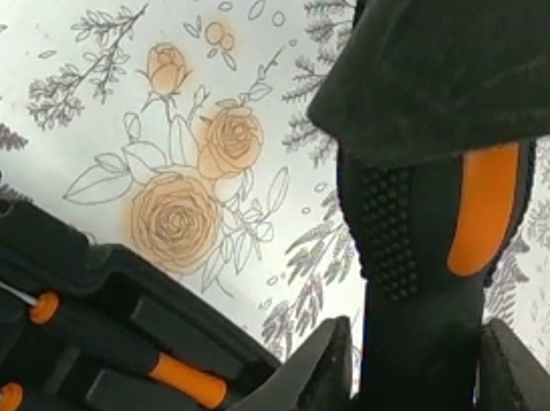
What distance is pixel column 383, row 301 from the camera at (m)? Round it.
approx. 0.12 meters
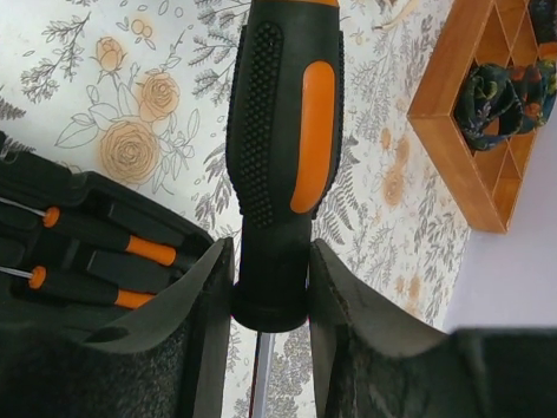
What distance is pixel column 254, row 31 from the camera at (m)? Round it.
approx. 0.11 meters
